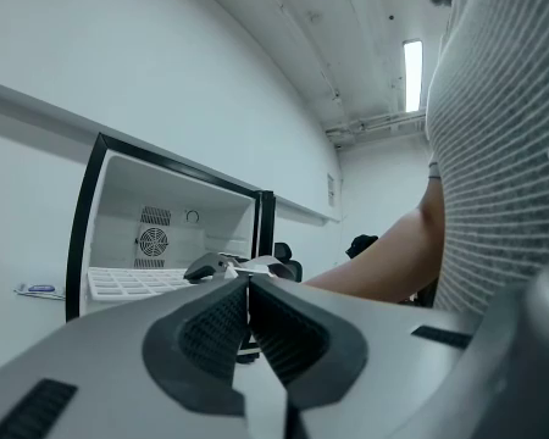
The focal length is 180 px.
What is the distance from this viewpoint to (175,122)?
0.809 metres

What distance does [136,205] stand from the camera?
16.48 inches

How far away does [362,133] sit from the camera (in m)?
3.213

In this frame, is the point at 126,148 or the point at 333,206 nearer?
the point at 126,148

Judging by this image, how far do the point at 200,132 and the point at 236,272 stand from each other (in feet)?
3.362

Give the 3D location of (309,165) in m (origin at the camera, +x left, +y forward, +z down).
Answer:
(-0.474, 2.373, -0.706)

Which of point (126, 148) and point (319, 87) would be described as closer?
point (126, 148)

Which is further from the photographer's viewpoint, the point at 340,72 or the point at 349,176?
the point at 349,176

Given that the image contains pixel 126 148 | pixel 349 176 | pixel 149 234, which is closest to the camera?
pixel 126 148

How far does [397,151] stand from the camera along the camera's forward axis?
3.257 metres

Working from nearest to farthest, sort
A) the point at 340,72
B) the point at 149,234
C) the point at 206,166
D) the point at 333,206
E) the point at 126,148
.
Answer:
1. the point at 126,148
2. the point at 149,234
3. the point at 206,166
4. the point at 340,72
5. the point at 333,206

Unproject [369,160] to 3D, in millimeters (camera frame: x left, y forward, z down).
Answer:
(-1984, 3545, -1149)

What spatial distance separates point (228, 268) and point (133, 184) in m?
0.338

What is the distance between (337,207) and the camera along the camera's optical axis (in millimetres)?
3526

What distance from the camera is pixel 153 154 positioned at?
0.279m

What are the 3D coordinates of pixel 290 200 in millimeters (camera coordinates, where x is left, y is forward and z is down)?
(-173, 1917, -193)

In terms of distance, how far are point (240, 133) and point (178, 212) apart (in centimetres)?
96.2

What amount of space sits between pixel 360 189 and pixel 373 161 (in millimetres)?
641

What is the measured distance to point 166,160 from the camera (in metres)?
0.302

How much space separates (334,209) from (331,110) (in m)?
1.715

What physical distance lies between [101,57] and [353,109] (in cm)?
341.9

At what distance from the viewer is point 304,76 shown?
195.6 centimetres

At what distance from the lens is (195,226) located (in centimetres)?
59.3
